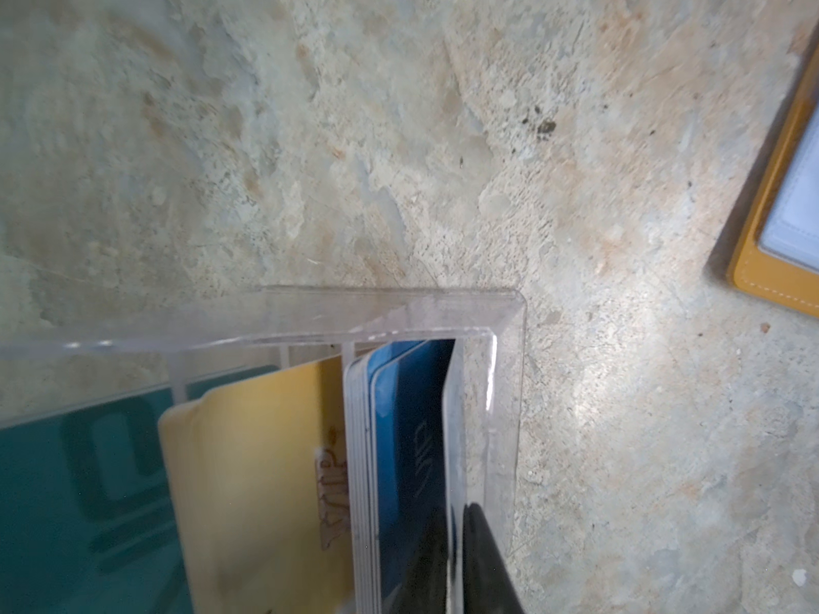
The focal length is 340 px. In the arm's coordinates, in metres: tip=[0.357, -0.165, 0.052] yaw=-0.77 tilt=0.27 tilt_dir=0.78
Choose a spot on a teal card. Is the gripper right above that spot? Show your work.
Teal card: pixel (60, 505)
Where the gripper would land: (450, 438)
Offset right in the picture ≈ -0.077 m
Offset up in the picture ≈ 0.023 m, ignoring height (the point only appears below the landing spot because of the viewpoint)
Picture right, in the arm's axes = (cos(yaw), sin(yaw)) = (cos(-0.77), sin(-0.77)) = (0.718, -0.696)
Picture up, in the arm's axes = (-sin(yaw), cos(yaw)) = (0.696, 0.718)
Move = offset right * picture right + offset up * picture up = -0.077 * (0.718, -0.696) + 0.023 * (0.696, 0.718) = (-0.039, 0.070) m
Goal = tip + move = (0.357, -0.165) + (-0.039, 0.070) = (0.318, -0.095) m
Length of the move = sqrt((-0.039)^2 + 0.070^2) = 0.080 m
Lined up (within 0.02 m)? 0.080 >= 0.02, so no
